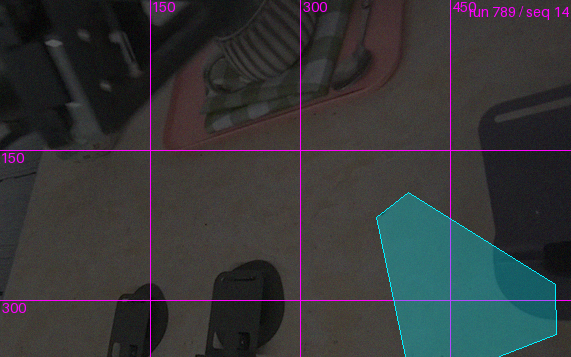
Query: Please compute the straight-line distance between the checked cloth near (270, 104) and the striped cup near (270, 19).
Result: About 81mm, straight-line.
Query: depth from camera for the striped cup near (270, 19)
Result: Its depth is about 466mm.
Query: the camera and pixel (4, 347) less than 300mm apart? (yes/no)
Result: no
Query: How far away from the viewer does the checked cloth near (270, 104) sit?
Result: Estimated at 516mm.
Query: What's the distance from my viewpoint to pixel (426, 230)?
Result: 381mm, roughly.
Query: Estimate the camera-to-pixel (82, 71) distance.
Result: It's roughly 187mm from the lens.
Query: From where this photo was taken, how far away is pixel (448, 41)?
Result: 442mm or so.
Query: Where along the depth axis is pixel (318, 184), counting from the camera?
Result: Roughly 455mm from the viewpoint.
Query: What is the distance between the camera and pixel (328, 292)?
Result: Looks like 401mm.
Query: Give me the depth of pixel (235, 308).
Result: Looks like 423mm.
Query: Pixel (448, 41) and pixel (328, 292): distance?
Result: I get 220mm.
